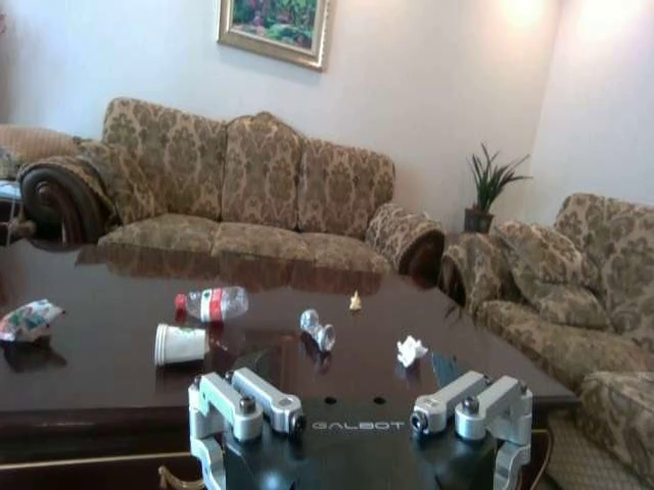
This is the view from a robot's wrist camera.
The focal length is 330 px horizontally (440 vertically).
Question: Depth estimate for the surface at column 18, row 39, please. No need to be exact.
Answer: approx. 7ft

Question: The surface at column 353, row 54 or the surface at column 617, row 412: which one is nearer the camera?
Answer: the surface at column 617, row 412

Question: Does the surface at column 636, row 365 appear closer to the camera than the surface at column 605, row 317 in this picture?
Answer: yes

